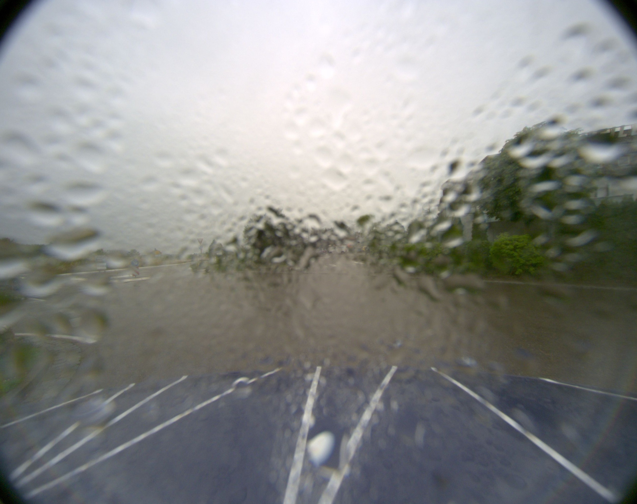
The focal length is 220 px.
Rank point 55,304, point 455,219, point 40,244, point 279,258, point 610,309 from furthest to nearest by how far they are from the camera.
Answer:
point 40,244 → point 279,258 → point 455,219 → point 55,304 → point 610,309

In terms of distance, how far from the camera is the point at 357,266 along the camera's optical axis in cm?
1859

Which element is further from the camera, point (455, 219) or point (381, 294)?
point (455, 219)

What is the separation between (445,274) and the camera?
11770mm

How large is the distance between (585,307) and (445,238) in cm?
1660

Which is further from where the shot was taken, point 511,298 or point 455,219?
point 455,219

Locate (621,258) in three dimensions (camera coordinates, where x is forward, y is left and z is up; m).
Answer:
(7.24, -9.75, -0.13)

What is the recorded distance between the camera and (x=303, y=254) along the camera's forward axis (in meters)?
43.4

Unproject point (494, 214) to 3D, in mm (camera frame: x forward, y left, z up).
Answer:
(13356, -10443, 2365)

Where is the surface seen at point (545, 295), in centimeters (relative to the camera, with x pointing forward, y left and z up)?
(862, -868, -157)

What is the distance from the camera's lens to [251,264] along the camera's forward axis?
26.4m

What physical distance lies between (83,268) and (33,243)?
19.9m

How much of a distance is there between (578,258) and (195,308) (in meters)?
13.4

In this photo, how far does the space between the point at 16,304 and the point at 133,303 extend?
814cm

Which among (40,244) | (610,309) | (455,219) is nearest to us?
(610,309)

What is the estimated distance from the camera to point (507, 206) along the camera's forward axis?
11.9 meters

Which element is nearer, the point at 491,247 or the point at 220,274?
the point at 491,247

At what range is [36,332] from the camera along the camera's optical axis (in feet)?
20.5

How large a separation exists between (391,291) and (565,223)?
663cm

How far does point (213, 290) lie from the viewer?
37.5ft

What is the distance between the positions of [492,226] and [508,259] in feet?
51.0

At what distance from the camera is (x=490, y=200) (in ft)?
41.8

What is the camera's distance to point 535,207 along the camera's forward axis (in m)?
11.6
